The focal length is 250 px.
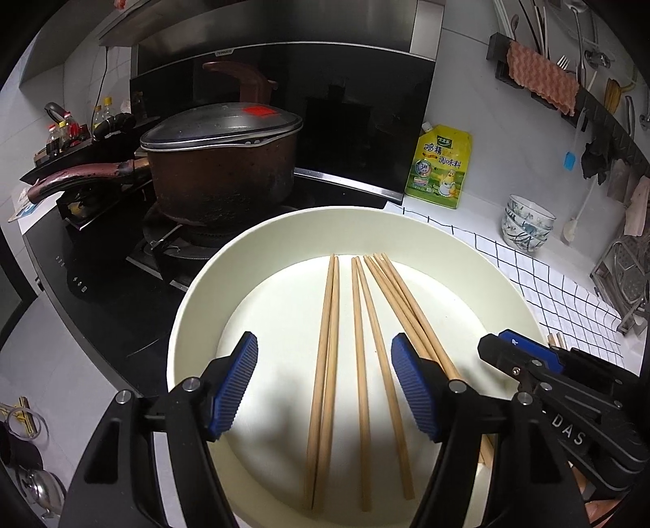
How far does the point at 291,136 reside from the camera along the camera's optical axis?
22.6 centimetres

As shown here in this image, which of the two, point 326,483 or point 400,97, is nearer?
point 326,483

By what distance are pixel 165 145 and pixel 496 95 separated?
578 mm

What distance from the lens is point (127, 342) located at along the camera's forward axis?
186 mm

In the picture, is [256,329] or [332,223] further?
[332,223]

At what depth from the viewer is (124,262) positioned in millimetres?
261

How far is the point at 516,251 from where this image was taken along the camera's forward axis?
365 millimetres

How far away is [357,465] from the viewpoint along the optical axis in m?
0.126

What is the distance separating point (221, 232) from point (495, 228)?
1.783 feet

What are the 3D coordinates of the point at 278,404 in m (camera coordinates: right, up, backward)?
(-0.032, -0.092, -0.154)

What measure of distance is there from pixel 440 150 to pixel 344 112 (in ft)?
0.703

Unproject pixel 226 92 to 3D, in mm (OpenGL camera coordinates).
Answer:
(-226, 412, -426)

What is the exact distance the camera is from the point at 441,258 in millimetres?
253

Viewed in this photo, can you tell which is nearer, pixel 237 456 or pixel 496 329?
pixel 237 456

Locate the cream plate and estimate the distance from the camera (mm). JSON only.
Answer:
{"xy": [447, 260], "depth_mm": 249}

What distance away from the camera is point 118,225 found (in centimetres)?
32.2

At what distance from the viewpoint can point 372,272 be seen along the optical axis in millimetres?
257

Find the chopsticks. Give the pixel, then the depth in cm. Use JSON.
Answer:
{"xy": [360, 366], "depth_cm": 18.1}

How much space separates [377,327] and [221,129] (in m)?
0.220
